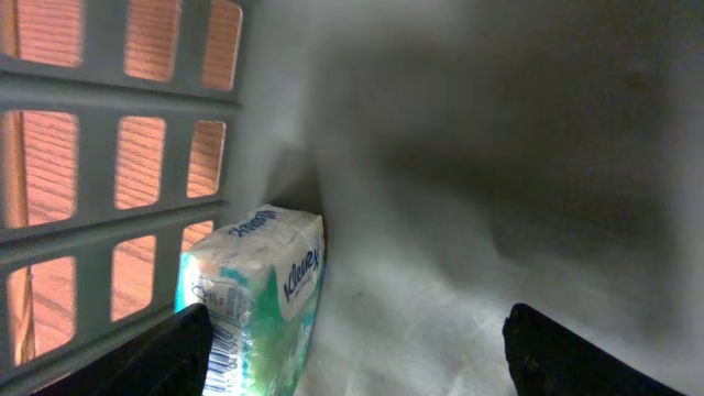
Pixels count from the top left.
Does the spot at pixel column 374, row 279 appear closer to the camera than the spot at pixel column 101, row 220 in this picture?
no

How far back from the lens is the spot at pixel column 185, row 289?
92 mm

Tell me the distance from the viewpoint to the spot at pixel column 88, row 333.
99 mm

How far apart are the spot at pixel column 101, row 220 and the spot at pixel column 185, row 289 in real space, point to point?
28 mm

Estimate how far from the lens the spot at pixel column 453, row 362 is.
128 mm

i need the depth for the spot at pixel column 242, row 268
89 mm

Depth estimate for the spot at pixel column 113, row 150, please.
89 mm

Please compute the straight-line distance between the spot at pixel column 113, row 150 and the spot at pixel column 374, row 279.
91 mm

